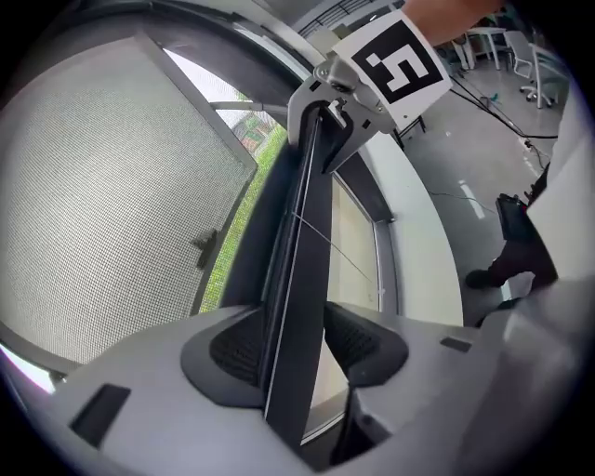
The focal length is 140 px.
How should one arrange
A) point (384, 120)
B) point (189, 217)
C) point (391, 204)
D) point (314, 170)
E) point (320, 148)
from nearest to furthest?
1. point (384, 120)
2. point (314, 170)
3. point (320, 148)
4. point (189, 217)
5. point (391, 204)

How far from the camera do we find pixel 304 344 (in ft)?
0.42

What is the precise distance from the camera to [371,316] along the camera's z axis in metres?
0.08

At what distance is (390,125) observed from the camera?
11.4cm

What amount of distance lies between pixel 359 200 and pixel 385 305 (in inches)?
20.91

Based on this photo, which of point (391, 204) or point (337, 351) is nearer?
point (337, 351)

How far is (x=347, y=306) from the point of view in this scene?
0.10 m

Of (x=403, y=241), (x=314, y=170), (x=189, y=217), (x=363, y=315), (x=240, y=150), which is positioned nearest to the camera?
(x=363, y=315)

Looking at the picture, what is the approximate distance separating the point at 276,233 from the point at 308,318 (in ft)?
0.33

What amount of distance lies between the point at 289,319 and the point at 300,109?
233mm

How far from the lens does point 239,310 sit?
89mm

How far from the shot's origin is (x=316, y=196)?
20.8 cm

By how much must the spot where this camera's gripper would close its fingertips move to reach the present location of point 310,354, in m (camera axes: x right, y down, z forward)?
(0.009, 0.084, 0.024)

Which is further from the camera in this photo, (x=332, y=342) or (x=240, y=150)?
(x=240, y=150)

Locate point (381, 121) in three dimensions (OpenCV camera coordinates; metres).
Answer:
(0.095, -0.128, 0.115)

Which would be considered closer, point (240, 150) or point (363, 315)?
point (363, 315)

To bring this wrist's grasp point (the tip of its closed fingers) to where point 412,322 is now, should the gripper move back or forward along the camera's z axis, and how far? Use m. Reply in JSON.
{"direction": "back", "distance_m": 0.050}

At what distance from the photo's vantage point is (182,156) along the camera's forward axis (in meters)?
0.31

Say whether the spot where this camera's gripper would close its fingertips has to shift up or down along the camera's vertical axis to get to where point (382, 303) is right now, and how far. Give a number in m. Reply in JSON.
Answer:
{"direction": "down", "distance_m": 0.264}

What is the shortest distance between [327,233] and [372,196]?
567 mm

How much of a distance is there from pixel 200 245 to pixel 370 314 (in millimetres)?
412

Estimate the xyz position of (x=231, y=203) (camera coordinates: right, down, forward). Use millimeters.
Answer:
(-219, -114, 447)

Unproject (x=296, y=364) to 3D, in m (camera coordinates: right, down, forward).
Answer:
(0.000, 0.140, 0.122)

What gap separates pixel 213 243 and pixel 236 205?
0.15 metres

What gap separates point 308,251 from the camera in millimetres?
160

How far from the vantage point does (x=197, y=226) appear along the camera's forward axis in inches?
13.86

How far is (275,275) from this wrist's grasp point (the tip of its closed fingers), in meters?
0.04
